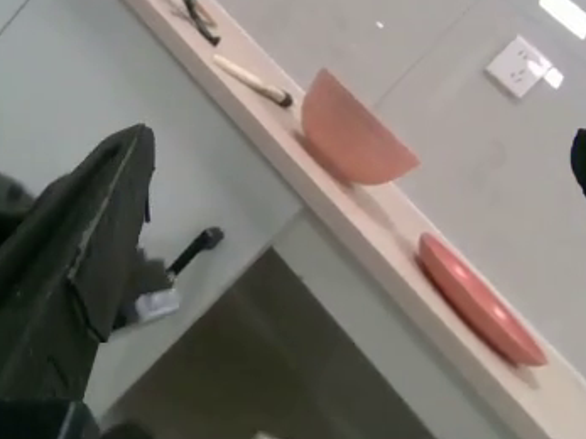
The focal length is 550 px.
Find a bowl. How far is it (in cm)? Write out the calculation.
Position in the image: (352, 144)
Opposite edges: (305, 99), (390, 181)
Span in pixels = sqrt((390 - 305)^2 + (181 - 99)^2) = 118 px
True span: about 12.2 cm
Distance from the camera = focal length * true span / span in pixels = 550 * 12.2 / 118 = 56.9 cm
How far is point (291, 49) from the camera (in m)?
1.129
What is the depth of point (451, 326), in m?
0.436
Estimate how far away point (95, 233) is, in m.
0.091
